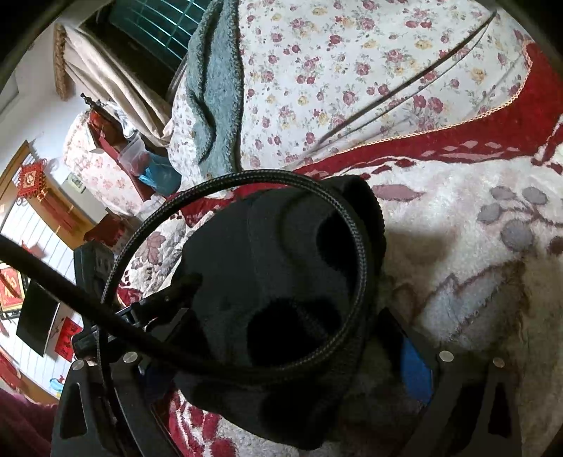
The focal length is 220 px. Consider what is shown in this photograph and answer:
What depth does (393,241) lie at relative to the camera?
13.7 centimetres

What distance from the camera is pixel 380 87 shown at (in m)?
0.243

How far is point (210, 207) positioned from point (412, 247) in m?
0.711

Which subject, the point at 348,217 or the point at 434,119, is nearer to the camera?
the point at 348,217

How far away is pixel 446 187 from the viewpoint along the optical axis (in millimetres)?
136

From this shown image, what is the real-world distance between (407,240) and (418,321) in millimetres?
60

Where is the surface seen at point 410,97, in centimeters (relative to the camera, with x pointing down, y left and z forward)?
(-22.5, -18.9, 22.3)

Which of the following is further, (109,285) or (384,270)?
(384,270)

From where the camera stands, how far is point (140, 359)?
0.215ft

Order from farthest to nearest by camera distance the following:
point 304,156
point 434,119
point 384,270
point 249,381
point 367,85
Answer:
1. point 304,156
2. point 367,85
3. point 434,119
4. point 384,270
5. point 249,381

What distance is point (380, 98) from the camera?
0.828 feet

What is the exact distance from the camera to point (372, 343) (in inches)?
3.92

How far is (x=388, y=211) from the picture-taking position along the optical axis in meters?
0.160

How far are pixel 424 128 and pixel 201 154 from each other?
0.660 metres

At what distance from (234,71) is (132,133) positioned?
1027mm

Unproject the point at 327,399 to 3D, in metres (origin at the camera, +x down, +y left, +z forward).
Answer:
(0.067, -0.019, 0.079)

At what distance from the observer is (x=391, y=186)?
0.600ft

